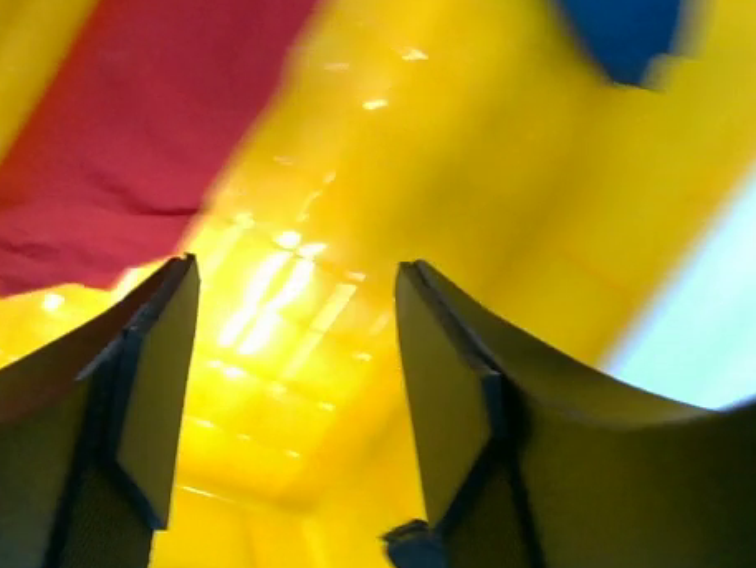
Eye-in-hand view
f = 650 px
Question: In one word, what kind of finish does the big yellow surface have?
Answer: Shiny

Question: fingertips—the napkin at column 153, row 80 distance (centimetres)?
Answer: About 7.7 centimetres.

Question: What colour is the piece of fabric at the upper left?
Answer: The fabric at the upper left is red.

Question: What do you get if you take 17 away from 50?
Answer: 33

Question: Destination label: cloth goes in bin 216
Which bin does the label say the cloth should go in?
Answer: Bin 216

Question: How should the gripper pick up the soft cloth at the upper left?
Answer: Pinch a fold and lift gently.

